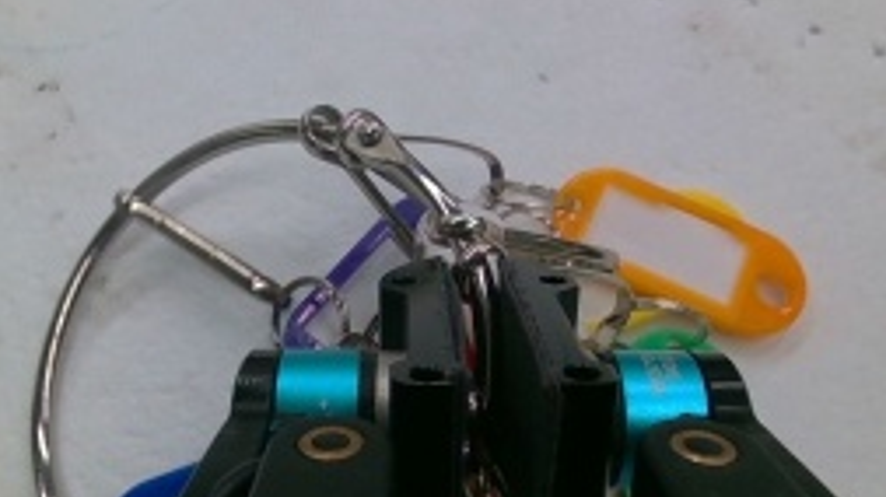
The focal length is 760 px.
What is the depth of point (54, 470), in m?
0.135
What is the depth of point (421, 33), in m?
0.177
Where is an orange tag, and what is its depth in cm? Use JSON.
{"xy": [737, 257], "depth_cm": 14.6}
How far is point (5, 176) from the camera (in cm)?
16.4
